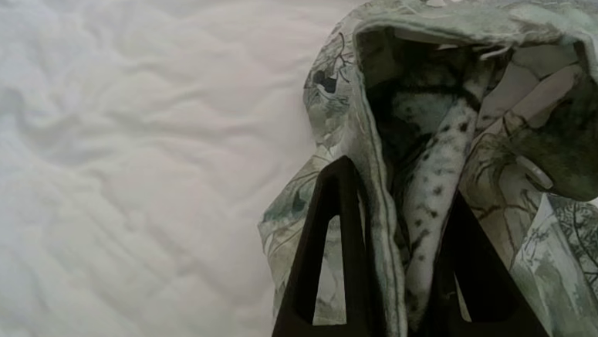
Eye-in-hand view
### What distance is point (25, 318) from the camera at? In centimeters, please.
The camera is 40.2 centimeters from point (25, 318).

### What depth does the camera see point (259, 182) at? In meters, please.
0.418 meters or so.

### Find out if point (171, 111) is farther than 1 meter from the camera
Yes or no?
no

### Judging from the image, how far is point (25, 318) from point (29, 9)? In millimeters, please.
Around 356 millimeters.

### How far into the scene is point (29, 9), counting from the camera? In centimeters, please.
Close to 58.8 centimeters.

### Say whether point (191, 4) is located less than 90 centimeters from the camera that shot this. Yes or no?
yes

